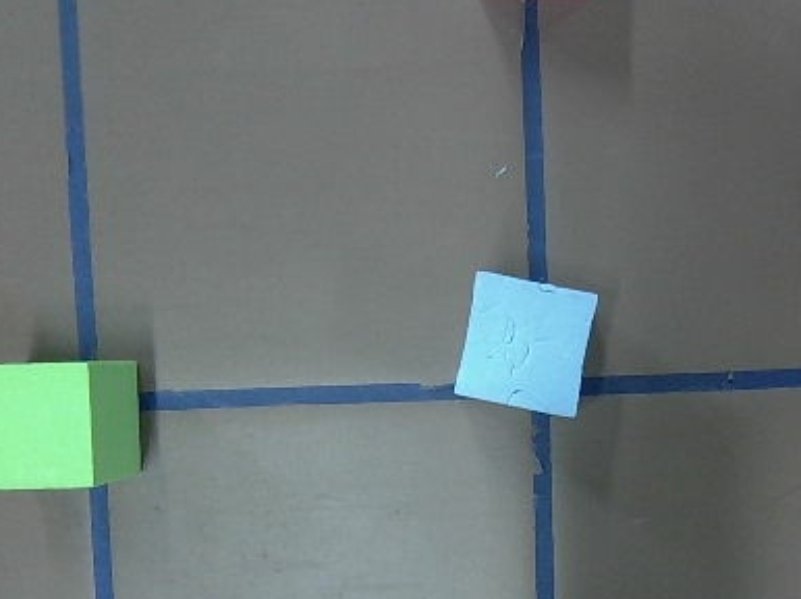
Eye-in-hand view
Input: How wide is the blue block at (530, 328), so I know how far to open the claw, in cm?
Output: 5.6 centimeters
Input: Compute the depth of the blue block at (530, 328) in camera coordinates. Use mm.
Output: 456 millimeters
